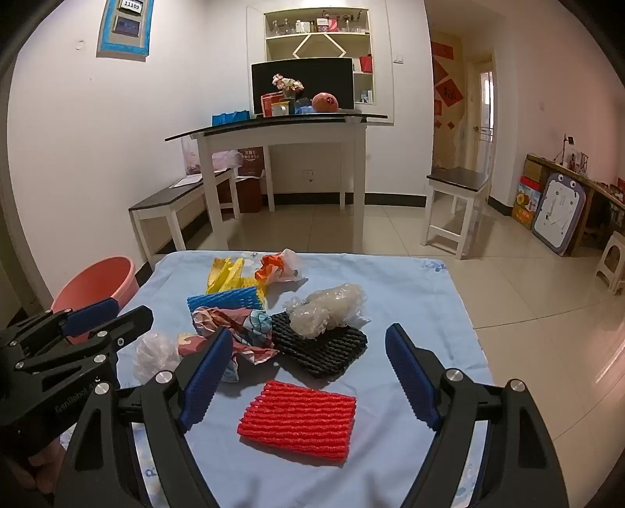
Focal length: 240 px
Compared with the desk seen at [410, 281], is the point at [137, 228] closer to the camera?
no
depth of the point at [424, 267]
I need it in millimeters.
354 millimeters
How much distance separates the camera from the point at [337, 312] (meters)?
0.245 meters
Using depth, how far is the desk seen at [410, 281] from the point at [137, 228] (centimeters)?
134.1 centimeters
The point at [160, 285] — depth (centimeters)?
36.3 centimeters
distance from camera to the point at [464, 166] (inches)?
106.7 inches
